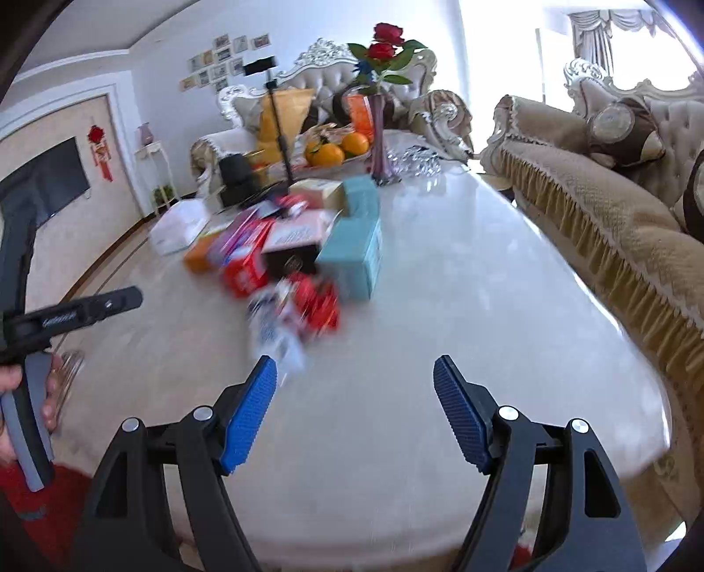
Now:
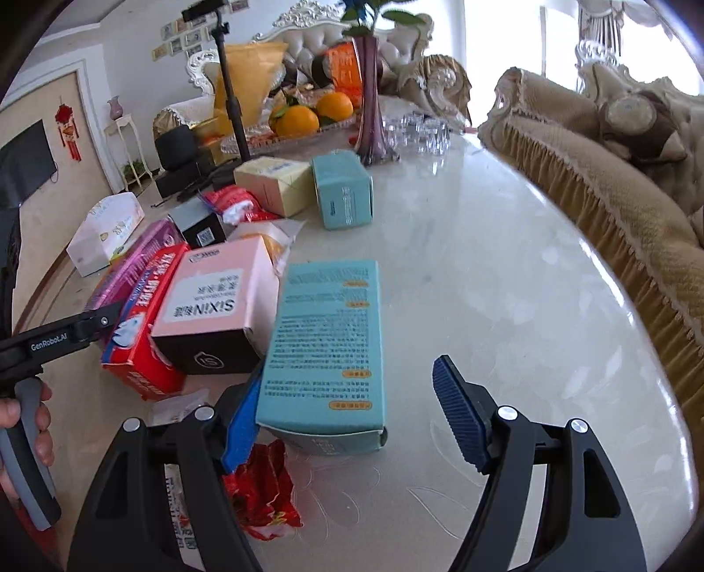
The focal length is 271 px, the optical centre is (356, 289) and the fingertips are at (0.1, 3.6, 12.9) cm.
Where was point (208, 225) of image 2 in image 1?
[279, 215]
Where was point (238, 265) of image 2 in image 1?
[309, 223]
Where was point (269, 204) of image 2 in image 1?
[316, 206]
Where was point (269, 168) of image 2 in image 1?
[315, 185]
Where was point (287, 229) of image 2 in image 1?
[330, 214]
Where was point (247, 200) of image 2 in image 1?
[305, 201]
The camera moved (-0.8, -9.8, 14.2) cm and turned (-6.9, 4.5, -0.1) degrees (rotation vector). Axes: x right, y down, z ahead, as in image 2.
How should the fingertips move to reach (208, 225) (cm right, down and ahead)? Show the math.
In image 1: (279, 215)
Lens distortion: noticeable, but triangulation still works here
With the camera's turn undone = (279, 215) rotated by (6.9, -4.5, 0.1) degrees = (252, 176)
Parallax in y = 176 - 225 = -49 px
Pixels from centre = 176 - 289 = -113 px
Depth = (focal length × move down - pixels from centre × move ahead) / parallax = (271 × (-9.8) - (-113) × 14.2) / (-49) = (-2655.8 - (-1604.6)) / (-49) = -1051.2 / (-49) = 21.5 cm
Right of the camera ≈ -13.4 cm
Down from the camera ≈ -5.8 cm
From the fingertips = (right, down, depth) - fingertips = (-13.4, -5.8, 21.5) - (0.1, 3.6, 12.9) = (-13.5, -9.4, 8.6) cm
Between the fingers? no
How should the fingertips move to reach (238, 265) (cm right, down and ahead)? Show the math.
In image 1: (309, 223)
Lens distortion: small
With the camera's turn undone = (309, 223) rotated by (6.9, -4.5, 0.1) degrees = (285, 186)
Parallax in y = 186 - 265 = -79 px
Pixels from centre = 186 - 289 = -103 px
Depth = (focal length × move down - pixels from centre × move ahead) / parallax = (271 × (-9.8) - (-103) × 14.2) / (-79) = (-2655.8 - (-1462.6)) / (-79) = -1193.2 / (-79) = 15.1 cm
Right of the camera ≈ -7.1 cm
Down from the camera ≈ -1.4 cm
From the fingertips = (right, down, depth) - fingertips = (-7.1, -1.4, 15.1) - (0.1, 3.6, 12.9) = (-7.2, -5.0, 2.2) cm
Between the fingers? no
